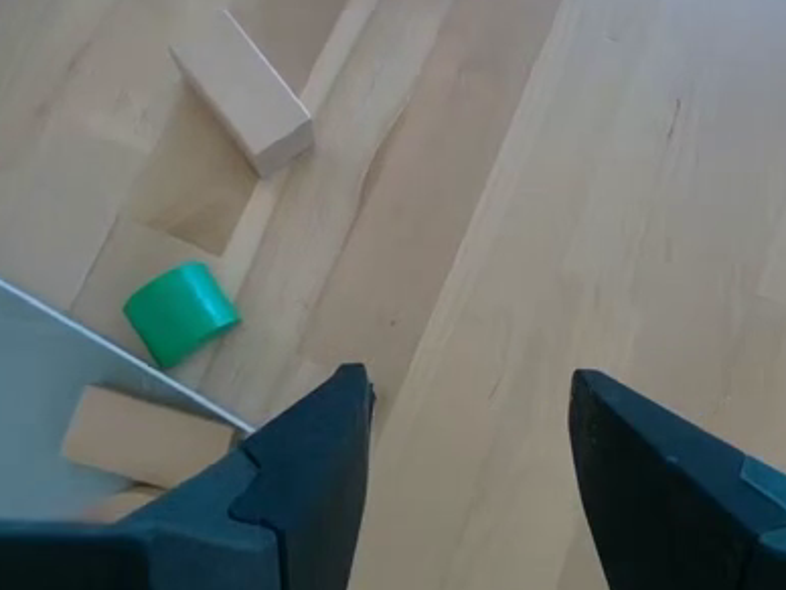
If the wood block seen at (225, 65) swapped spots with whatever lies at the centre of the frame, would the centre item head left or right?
Left.
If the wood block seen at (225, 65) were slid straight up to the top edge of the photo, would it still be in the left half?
Yes.
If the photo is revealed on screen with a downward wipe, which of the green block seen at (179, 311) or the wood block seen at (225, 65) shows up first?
The wood block.
